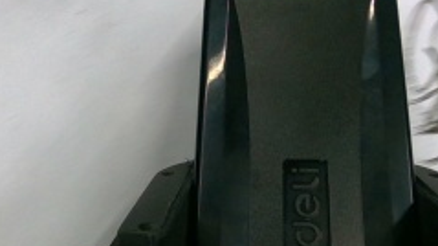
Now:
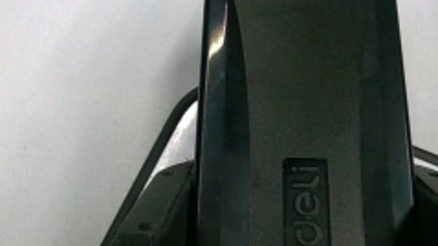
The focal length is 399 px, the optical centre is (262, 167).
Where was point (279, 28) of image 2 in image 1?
moved
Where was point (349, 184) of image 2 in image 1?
moved
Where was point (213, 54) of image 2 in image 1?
moved
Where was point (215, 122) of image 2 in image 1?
on the gripper
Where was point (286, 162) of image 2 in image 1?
moved
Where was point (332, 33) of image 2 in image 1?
moved
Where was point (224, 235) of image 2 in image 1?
moved
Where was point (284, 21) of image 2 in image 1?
moved
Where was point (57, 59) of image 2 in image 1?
out of view
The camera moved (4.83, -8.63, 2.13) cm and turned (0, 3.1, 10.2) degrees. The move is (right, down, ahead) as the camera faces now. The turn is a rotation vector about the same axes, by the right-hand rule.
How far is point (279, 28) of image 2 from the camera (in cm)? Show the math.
In image 1: it moved, so can't triangulate
Depth by eye ≈ 8.8 cm
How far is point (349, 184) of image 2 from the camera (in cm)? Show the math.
In image 1: it moved, so can't triangulate
Depth by eye ≈ 7.9 cm
